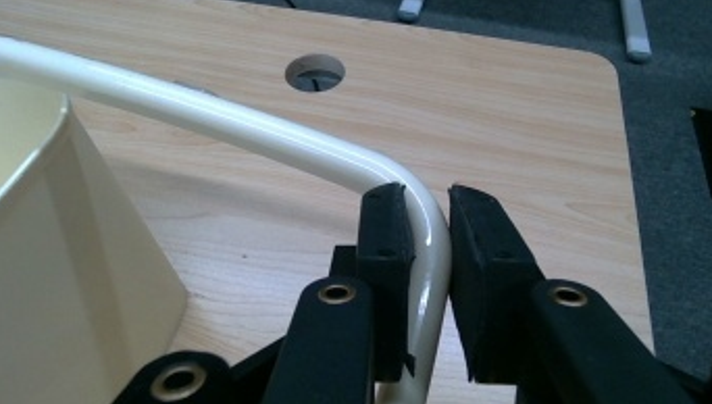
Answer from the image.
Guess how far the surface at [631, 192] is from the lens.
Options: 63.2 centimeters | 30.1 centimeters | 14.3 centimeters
30.1 centimeters
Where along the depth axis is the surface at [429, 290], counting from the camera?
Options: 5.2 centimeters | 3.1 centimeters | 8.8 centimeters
8.8 centimeters
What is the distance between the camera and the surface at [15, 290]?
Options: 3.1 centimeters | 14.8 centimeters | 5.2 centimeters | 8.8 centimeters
14.8 centimeters
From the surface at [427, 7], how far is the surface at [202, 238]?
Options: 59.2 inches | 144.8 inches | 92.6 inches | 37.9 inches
59.2 inches
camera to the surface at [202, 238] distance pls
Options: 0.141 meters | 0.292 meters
0.292 meters
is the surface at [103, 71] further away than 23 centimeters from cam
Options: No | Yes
No
